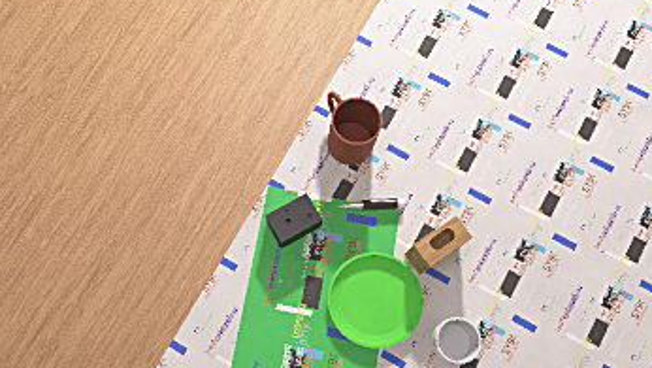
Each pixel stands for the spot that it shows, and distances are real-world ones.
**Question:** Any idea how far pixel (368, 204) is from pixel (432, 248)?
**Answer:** 13.2 cm.

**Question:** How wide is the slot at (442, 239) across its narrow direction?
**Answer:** 2.1 cm.

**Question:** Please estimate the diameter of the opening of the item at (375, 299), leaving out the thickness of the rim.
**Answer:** 14.2 cm.

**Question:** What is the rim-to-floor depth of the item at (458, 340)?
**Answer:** 4.4 cm.

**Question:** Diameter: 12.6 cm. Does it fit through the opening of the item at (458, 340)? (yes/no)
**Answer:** No.

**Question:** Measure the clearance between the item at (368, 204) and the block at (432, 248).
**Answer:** 6.1 cm.

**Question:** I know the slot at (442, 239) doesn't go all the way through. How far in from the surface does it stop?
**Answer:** 2.6 cm.

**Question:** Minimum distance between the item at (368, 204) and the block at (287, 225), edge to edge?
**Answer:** 4.1 cm.

